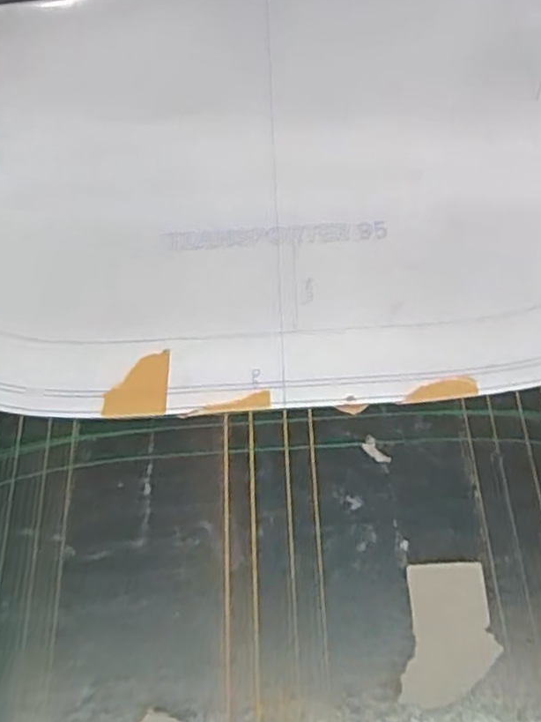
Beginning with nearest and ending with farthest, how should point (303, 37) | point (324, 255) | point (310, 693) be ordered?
point (310, 693)
point (324, 255)
point (303, 37)

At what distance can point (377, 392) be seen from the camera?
26.6 centimetres

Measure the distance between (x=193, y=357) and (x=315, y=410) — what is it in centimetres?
5.4

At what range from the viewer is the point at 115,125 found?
0.984ft

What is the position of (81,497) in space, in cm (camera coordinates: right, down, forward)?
(-7.1, 4.6, 26.9)

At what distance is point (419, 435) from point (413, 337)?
0.123 feet

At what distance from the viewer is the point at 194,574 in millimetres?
260

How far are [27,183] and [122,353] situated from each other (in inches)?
3.94

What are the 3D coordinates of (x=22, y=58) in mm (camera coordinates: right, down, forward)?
(-136, -164, 317)

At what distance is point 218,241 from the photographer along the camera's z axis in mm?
283

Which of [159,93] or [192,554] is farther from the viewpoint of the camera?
[159,93]

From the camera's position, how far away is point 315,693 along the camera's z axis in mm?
250

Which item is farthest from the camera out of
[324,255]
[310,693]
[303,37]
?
[303,37]

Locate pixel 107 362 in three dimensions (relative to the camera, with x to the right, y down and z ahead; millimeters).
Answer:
(-68, -4, 277)

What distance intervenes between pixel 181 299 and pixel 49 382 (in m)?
0.063

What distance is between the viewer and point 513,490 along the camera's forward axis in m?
0.255

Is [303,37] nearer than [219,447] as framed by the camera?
No

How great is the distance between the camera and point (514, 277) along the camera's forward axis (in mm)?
271

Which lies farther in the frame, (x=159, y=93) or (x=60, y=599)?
(x=159, y=93)

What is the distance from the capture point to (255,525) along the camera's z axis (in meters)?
0.262

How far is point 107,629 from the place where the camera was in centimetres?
26.0

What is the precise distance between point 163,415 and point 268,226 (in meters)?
0.091

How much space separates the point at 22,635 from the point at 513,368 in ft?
0.671
